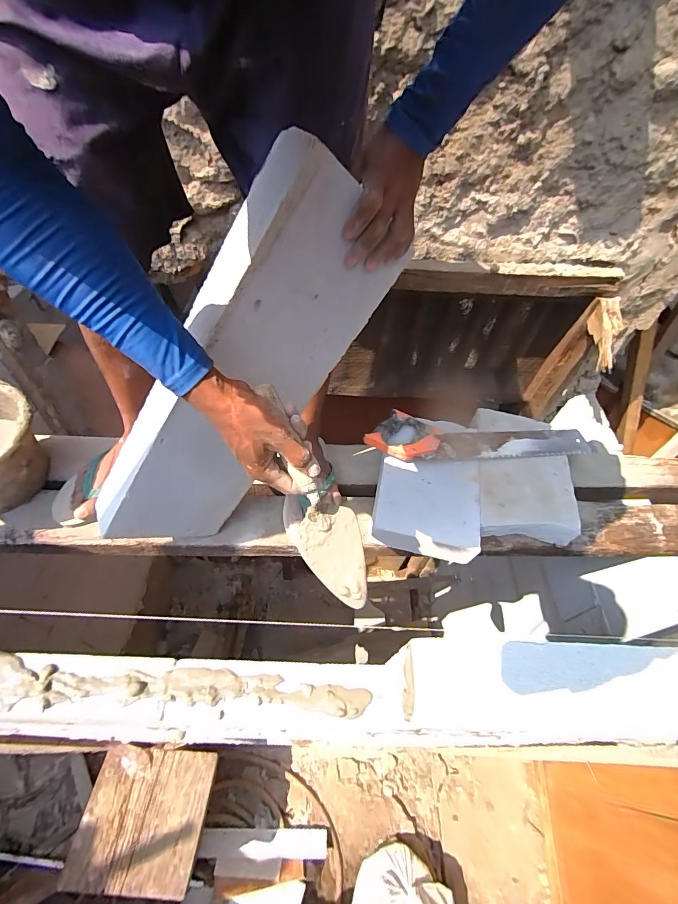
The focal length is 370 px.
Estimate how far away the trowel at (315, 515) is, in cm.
44.5
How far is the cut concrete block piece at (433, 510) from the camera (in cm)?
74.4
